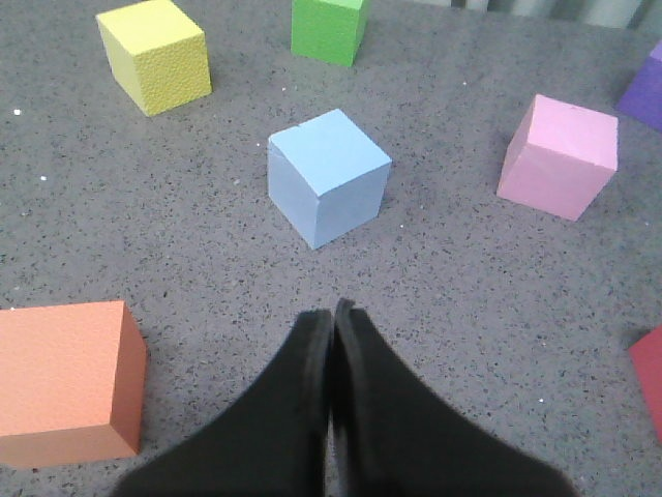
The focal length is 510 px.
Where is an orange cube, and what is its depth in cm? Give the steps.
Position in the image: (72, 359)
Endpoints: (73, 304), (73, 462)
Apparent span = 462 − 304 = 158 px
Physical span ≈ 7.8 cm
Depth = focal length × physical span ÷ apparent span = 510 × 7.8 ÷ 158 = 25.2 cm
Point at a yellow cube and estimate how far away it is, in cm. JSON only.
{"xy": [155, 46], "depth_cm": 37.8}
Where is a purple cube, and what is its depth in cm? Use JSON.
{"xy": [639, 103], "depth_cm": 46.7}
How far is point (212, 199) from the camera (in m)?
0.37
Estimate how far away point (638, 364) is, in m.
0.32
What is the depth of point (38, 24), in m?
0.48
